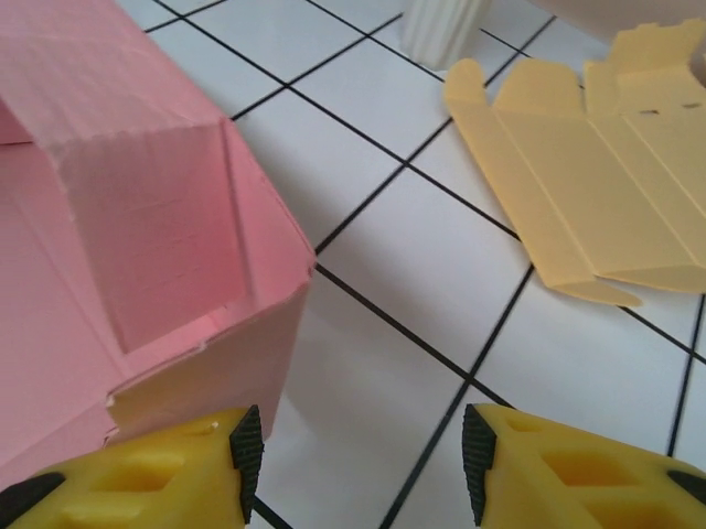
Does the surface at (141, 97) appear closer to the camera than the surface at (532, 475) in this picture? no
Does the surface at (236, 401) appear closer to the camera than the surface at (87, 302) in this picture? yes
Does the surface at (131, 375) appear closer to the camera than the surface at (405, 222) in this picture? yes
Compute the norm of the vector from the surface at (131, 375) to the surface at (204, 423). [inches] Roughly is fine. 4 in
